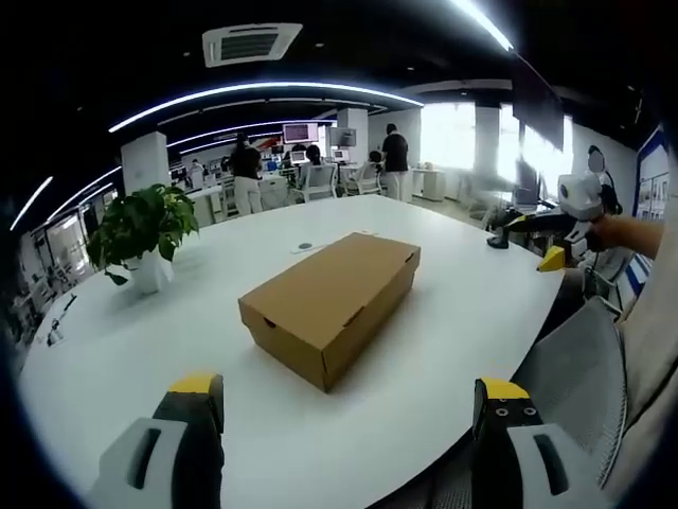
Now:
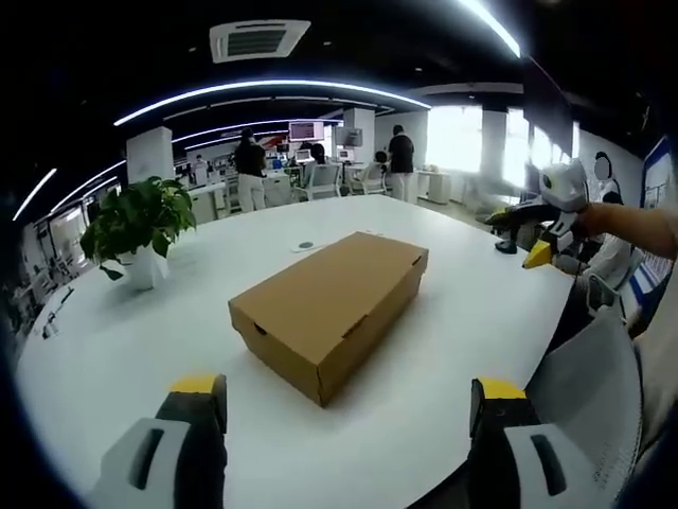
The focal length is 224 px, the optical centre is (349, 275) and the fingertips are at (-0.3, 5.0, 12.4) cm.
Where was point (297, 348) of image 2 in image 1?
[303, 336]
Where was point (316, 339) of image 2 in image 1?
[320, 328]
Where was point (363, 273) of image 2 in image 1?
[360, 270]
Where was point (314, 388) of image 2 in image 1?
[318, 375]
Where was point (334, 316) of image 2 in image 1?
[335, 309]
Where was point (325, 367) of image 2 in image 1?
[330, 352]
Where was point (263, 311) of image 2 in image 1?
[272, 306]
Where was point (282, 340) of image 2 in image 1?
[290, 331]
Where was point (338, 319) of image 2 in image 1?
[338, 310]
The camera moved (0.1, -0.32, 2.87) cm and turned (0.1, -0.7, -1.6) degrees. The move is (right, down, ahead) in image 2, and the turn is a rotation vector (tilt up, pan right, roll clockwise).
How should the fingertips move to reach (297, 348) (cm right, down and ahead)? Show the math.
In image 1: (303, 336)
Lens distortion: small
Without the rotation = (303, 336) rotated by (-0.1, 0.7, 1.6) degrees = (304, 335)
Shift in y = 335 - 348 = -13 px
Pixels from centre = 335 - 275 = 60 px
Depth = (focal length · move down - pixels from centre · move ahead) / shift = (224 · (-0.32) - 60 · 2.87) / (-13) = (-71.68 - 172.2) / (-13) = -243.88 / (-13) = 18.8 cm
Right of the camera ≈ -4.7 cm
Down from the camera ≈ 6.5 cm
From the fingertips = (right, down, depth) - fingertips = (-4.7, 6.5, 18.8) - (-0.3, 5.0, 12.4) = (-4.4, 1.5, 6.4) cm
If I closed now, would that point be between the fingertips? no
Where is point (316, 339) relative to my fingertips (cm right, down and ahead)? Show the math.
In image 1: (320, 328)
Lens distortion: too large to triangulate
Depth ≈ 20.3 cm
Right of the camera ≈ -3.1 cm
Down from the camera ≈ 6.0 cm
From the fingertips = (right, down, depth) - fingertips = (-3.1, 6.0, 20.3) - (-0.3, 5.0, 12.4) = (-2.8, 1.0, 7.9) cm
If I closed now, would that point be between the fingertips? no
